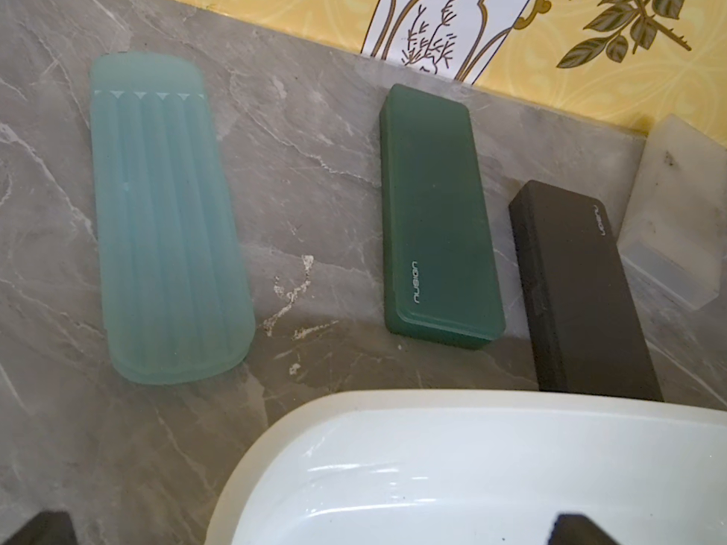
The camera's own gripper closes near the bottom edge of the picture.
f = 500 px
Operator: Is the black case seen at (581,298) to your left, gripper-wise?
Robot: no
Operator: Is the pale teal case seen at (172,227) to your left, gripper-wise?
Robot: yes
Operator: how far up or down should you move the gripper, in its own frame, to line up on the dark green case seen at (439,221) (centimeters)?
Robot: down by 4.1 centimeters
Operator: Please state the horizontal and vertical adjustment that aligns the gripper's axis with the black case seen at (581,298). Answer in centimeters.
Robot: right by 18.4 centimeters / down by 8.4 centimeters
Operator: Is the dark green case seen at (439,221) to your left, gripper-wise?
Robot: no
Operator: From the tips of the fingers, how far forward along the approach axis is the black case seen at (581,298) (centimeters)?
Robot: 22.3 centimeters
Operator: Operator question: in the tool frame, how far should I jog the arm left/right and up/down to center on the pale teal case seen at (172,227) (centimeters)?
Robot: left by 7.8 centimeters / down by 3.1 centimeters
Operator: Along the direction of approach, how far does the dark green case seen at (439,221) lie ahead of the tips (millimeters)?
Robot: 246 millimeters
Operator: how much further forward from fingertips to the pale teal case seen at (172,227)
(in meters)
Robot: 0.212 meters
